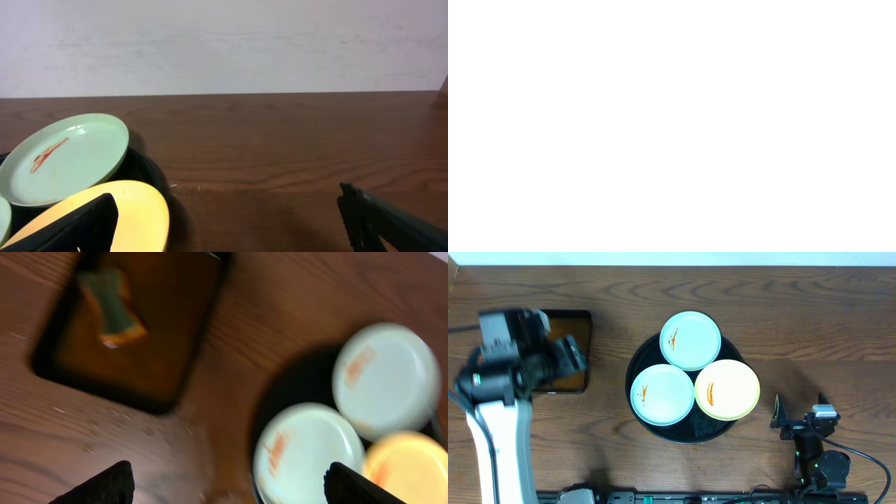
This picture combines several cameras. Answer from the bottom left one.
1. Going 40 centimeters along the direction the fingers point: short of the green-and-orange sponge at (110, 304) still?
No
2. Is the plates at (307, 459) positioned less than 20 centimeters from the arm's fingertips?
No
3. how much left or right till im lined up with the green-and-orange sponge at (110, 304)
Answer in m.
left 0.161
